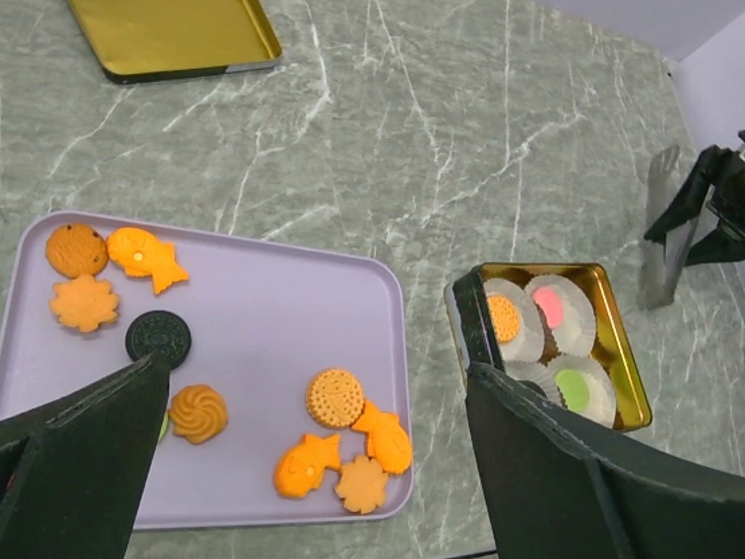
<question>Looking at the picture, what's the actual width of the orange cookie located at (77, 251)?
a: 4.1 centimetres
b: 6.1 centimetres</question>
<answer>a</answer>
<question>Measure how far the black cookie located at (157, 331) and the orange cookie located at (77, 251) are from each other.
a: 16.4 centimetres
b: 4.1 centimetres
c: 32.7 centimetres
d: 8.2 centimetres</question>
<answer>d</answer>
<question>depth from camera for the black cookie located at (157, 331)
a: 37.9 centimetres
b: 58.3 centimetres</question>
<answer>a</answer>
